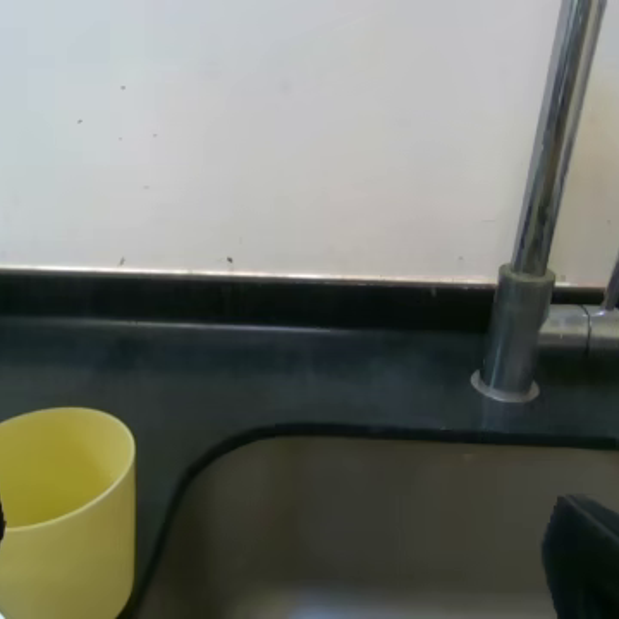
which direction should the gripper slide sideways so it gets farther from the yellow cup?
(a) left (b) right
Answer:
(b) right
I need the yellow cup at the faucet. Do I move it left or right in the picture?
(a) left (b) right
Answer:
(b) right
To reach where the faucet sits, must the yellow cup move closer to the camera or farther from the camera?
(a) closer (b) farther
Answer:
(b) farther
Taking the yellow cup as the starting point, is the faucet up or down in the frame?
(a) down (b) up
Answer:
(b) up
